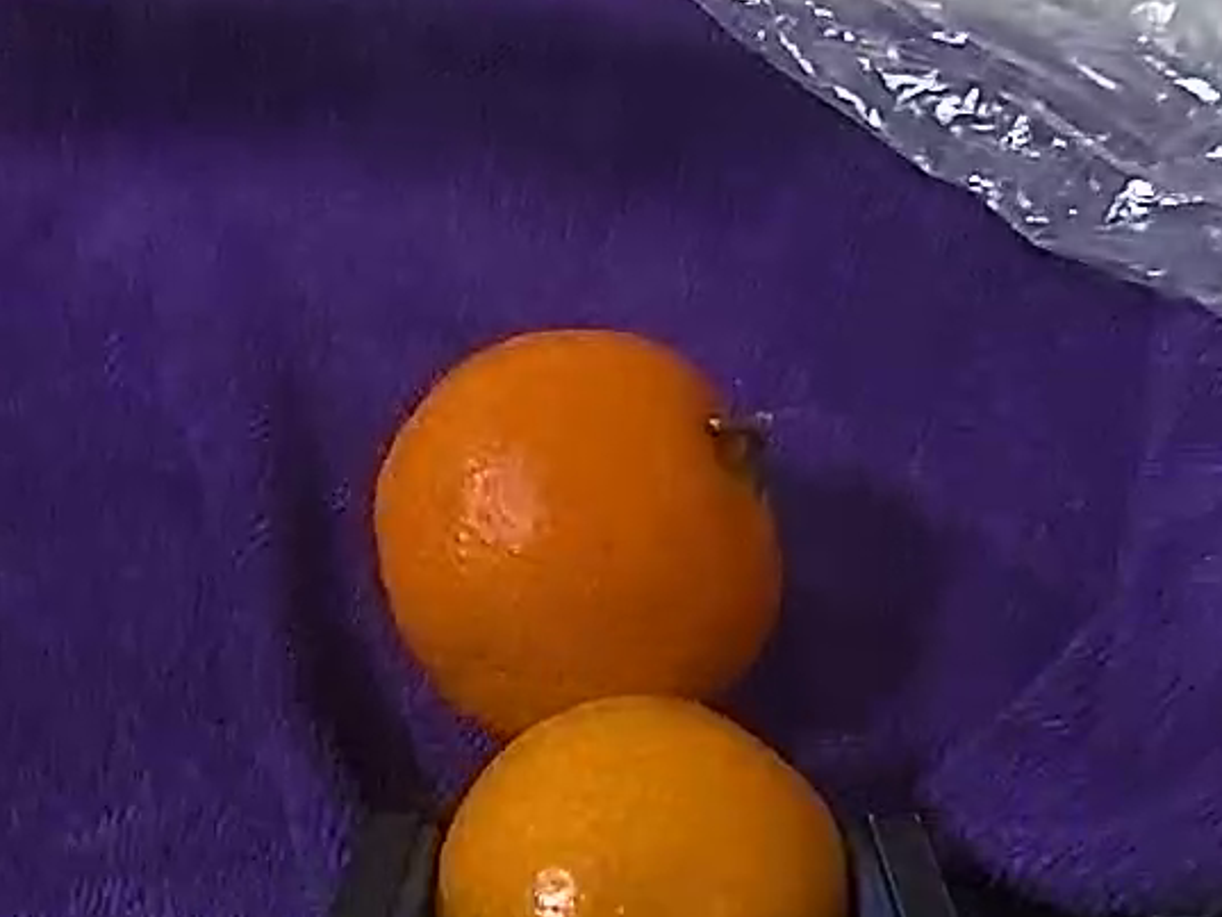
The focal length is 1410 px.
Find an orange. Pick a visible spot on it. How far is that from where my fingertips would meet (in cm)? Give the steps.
Where the fingertips would meet: pixel (653, 886), depth ≈ 12.9 cm
Orange: pixel (570, 504), depth ≈ 12.6 cm
Forward = object depth − fingertip depth = 12.6 − 12.9 = -0.3 cm
Right of the fingertips ≈ -0.8 cm
Down from the fingertips ≈ -3.6 cm
Distance = √(forward² + right² + down²) = √((-0.3)² + (-0.8)² + (-3.6)²) = 3.7 cm
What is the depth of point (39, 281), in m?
0.205
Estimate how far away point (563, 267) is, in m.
0.198
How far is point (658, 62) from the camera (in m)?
0.193
